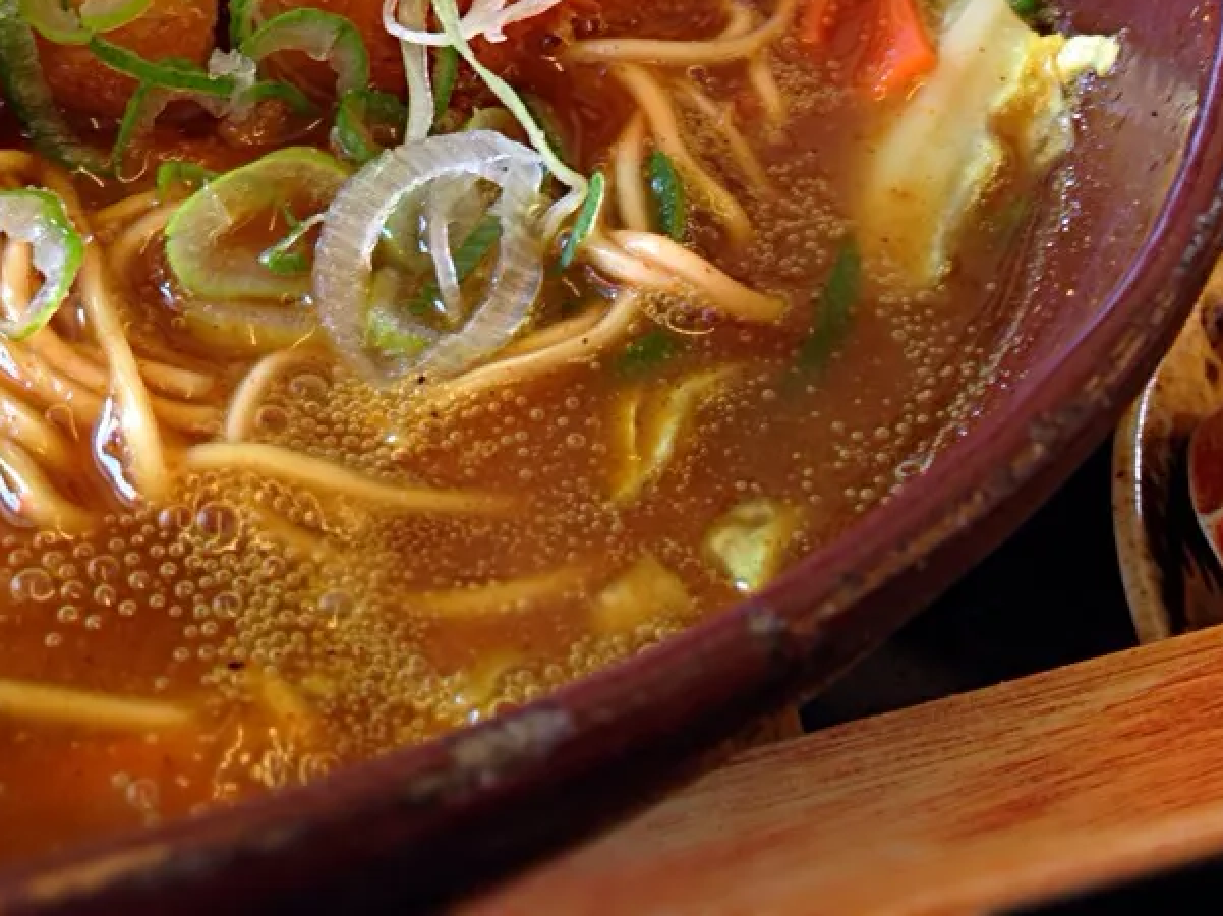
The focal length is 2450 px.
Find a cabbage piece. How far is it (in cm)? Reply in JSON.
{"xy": [969, 135], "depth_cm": 32.3}
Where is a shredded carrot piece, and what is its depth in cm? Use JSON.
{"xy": [894, 23], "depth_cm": 34.0}
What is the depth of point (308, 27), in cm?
32.0
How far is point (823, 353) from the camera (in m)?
0.304
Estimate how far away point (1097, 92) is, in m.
0.316
